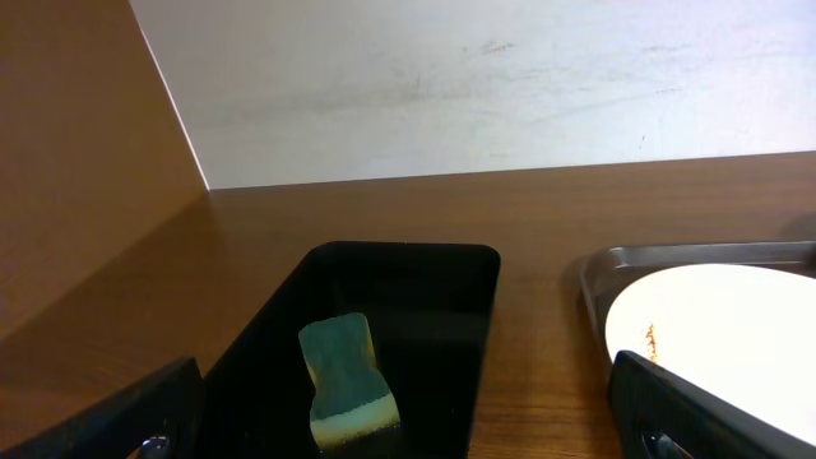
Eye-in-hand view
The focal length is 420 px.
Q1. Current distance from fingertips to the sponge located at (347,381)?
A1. 19.8 cm

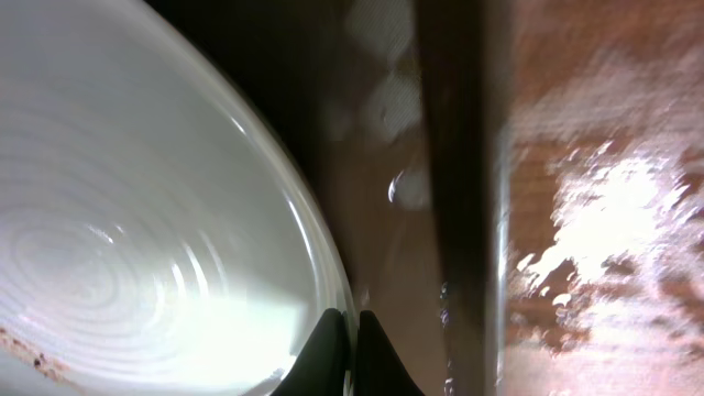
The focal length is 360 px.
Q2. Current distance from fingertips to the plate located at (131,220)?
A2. 7.0 cm

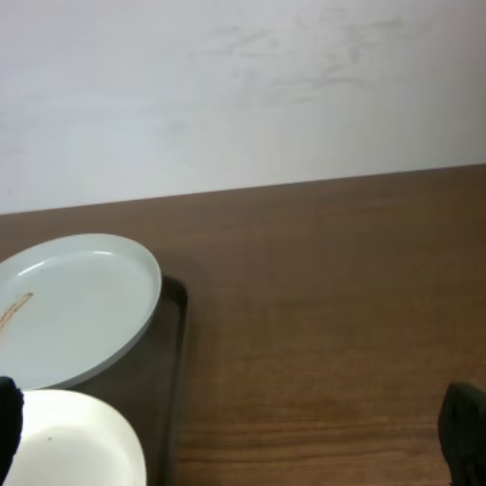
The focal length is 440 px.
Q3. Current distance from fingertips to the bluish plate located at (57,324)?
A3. 33.4 cm

